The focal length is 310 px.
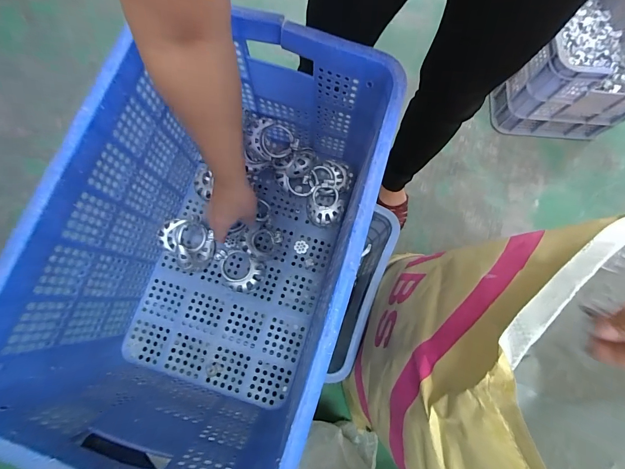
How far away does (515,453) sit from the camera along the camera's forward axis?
0.706 ft

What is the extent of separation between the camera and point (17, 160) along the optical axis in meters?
0.914

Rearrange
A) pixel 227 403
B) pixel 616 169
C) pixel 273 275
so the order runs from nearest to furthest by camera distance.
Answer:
pixel 227 403, pixel 273 275, pixel 616 169

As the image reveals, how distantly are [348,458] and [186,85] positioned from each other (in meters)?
0.709

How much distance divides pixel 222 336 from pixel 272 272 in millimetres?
148

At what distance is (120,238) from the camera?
47.6 centimetres

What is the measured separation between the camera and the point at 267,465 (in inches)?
13.92

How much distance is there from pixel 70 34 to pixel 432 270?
4.539ft

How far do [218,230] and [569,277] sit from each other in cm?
43.1

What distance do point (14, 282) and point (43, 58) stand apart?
3.486ft

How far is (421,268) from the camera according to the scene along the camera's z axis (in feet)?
1.551

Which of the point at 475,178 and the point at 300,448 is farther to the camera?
the point at 475,178

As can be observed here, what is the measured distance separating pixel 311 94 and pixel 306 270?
1.027ft

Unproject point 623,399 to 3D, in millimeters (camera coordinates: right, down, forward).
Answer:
(392, 208, 388)

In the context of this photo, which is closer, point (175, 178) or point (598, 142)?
point (175, 178)

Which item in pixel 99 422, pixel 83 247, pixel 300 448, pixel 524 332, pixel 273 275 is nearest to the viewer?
pixel 524 332

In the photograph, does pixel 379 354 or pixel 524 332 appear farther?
pixel 379 354

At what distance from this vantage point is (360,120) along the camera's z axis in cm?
49.5

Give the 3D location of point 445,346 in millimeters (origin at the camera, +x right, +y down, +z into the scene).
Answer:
(131, 110, 304)

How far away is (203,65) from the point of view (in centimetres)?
28.5

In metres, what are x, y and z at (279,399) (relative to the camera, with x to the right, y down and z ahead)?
(-0.059, 0.291, 0.546)

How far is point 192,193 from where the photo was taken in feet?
2.045

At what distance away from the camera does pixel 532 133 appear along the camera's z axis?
998 millimetres
